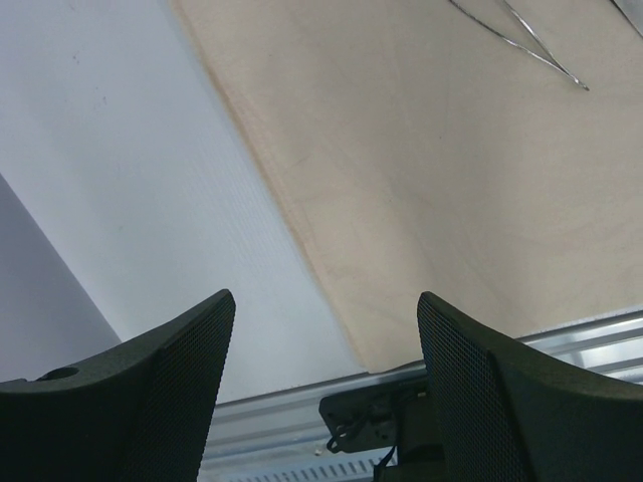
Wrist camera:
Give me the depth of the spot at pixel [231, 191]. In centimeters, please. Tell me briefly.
About 29.6cm from the camera.
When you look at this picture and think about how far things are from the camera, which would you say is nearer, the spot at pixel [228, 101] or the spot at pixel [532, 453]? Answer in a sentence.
It looks like the spot at pixel [532, 453] is nearer.
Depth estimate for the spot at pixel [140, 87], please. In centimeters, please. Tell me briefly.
Roughly 27.2cm from the viewpoint.
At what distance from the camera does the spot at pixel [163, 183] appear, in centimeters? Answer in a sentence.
It's 30.1cm away.
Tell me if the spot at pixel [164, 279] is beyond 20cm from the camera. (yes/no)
Yes.
